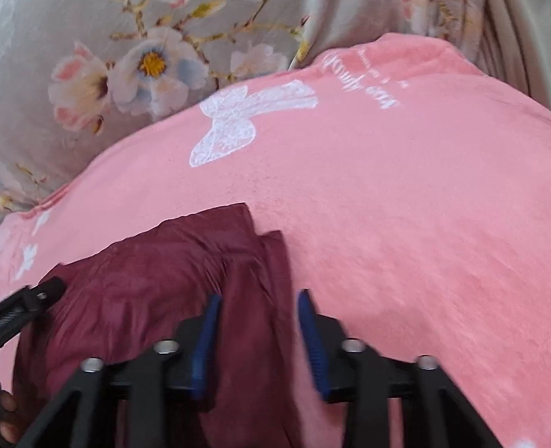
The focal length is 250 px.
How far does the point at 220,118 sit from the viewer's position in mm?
425

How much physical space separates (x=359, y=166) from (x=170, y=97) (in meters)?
0.48

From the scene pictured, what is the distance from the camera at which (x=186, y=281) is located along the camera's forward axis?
0.509 feet

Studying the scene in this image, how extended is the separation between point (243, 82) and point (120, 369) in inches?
22.37

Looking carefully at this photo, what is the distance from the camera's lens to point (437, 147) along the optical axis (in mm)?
206

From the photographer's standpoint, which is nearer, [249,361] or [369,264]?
[249,361]

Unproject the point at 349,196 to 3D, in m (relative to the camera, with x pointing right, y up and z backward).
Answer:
(0.060, 0.022, -0.198)

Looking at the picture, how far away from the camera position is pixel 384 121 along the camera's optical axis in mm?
264

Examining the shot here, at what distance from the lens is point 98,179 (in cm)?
43.2

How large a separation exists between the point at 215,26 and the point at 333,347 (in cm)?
56.1

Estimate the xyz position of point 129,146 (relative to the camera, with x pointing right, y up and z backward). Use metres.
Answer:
(-0.317, 0.173, -0.472)

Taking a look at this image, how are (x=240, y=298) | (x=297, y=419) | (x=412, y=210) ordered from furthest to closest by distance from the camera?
(x=412, y=210) → (x=240, y=298) → (x=297, y=419)

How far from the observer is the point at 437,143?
0.690 feet

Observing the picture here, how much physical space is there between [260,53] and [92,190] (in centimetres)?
46.1

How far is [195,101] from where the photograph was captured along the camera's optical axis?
52.2 centimetres

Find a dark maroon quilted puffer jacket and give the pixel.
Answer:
(158, 300)

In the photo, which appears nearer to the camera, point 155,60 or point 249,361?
point 249,361

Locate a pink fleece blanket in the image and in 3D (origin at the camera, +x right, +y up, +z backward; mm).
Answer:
(400,227), at (87, -2, -162)

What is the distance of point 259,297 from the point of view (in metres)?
0.14
